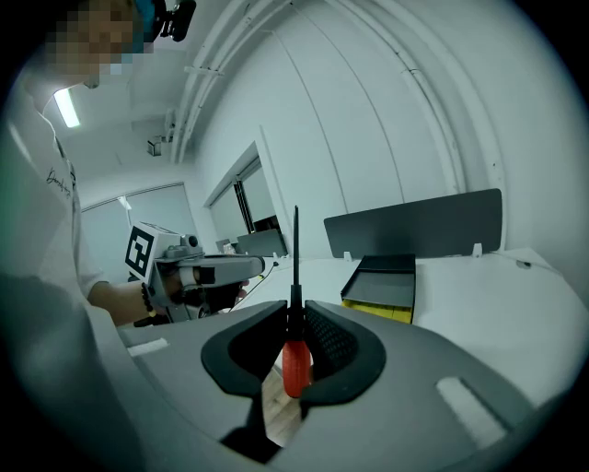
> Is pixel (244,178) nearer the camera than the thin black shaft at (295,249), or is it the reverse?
the thin black shaft at (295,249)
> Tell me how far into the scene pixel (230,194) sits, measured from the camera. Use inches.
73.0 inches
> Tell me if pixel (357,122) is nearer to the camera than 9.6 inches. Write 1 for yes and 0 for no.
0
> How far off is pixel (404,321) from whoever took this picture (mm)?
268 millimeters
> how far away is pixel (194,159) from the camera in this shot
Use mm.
2379 millimeters
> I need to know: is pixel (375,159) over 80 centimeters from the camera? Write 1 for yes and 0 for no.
0
